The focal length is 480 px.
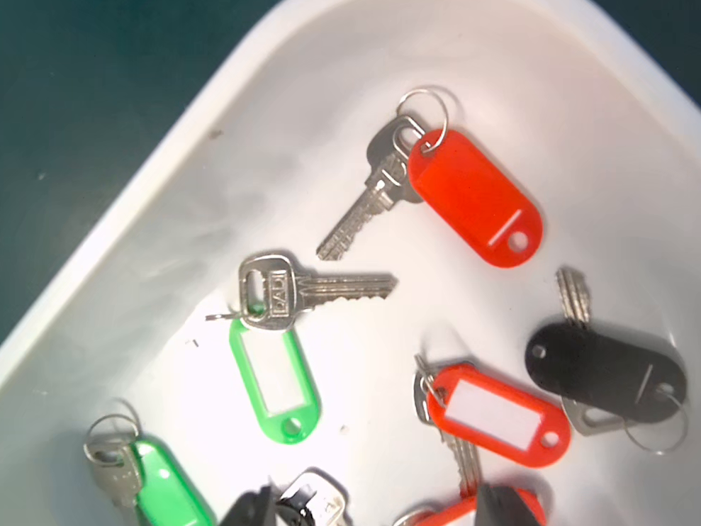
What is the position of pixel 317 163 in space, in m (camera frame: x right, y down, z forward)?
(-0.011, -0.031, 0.157)

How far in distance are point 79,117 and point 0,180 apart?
0.132ft

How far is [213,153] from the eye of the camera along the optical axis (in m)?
0.104

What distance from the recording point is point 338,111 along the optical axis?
0.144 metres

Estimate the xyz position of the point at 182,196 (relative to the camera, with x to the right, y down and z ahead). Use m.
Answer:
(-0.038, -0.014, 0.109)

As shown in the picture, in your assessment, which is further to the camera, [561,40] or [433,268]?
[433,268]

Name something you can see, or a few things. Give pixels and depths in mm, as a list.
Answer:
- black tag [297,518]: 174 mm

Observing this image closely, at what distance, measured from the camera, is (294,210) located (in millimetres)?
162

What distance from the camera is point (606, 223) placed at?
14.5 cm

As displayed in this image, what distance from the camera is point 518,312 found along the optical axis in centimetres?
15.4

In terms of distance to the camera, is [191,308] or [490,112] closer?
[490,112]

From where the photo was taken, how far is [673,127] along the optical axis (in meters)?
0.095

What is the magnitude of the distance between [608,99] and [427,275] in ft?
0.236

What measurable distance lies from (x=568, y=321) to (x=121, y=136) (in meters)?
0.164

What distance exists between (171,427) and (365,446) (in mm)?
73

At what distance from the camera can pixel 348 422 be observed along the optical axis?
0.169 meters

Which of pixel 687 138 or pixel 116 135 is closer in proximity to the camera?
pixel 687 138

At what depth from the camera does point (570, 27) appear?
0.297 ft
